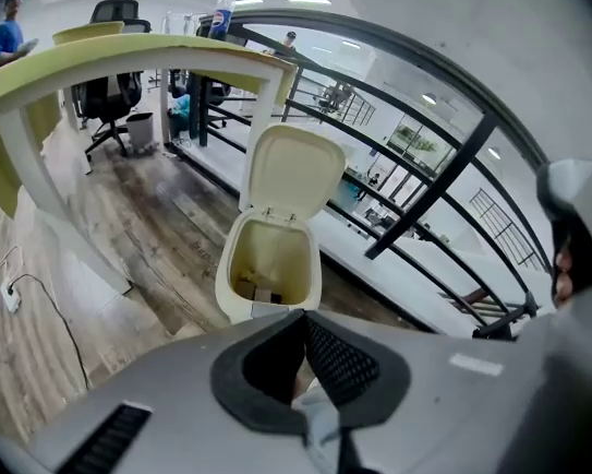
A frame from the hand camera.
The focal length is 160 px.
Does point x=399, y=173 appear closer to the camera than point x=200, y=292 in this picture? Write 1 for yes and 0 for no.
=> 0
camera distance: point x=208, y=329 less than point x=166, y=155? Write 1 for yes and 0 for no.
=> 1
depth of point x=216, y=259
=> About 0.72m.
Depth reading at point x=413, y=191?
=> About 4.65m.
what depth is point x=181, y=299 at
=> About 0.57m.
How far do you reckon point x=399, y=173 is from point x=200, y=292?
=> About 6.19m.
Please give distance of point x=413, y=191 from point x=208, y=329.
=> About 6.18m.
